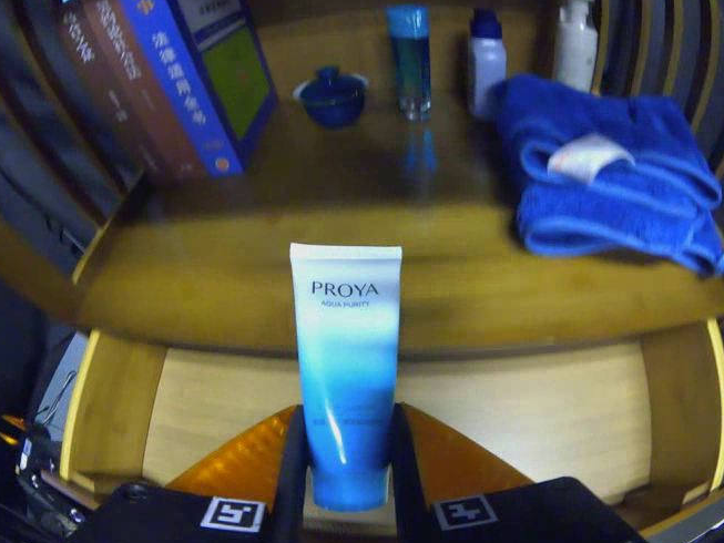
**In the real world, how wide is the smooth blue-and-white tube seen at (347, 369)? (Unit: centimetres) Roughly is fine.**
Looks like 3 centimetres.

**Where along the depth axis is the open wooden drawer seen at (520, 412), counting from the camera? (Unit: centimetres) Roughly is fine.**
It's about 24 centimetres away.

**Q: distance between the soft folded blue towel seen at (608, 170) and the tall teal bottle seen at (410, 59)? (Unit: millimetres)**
Close to 213 millimetres.

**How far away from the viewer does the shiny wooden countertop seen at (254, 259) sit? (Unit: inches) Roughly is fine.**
10 inches or so.

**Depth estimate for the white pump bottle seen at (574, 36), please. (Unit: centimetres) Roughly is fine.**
It's roughly 23 centimetres from the lens.

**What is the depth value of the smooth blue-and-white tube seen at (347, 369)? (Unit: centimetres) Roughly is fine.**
12 centimetres or so.

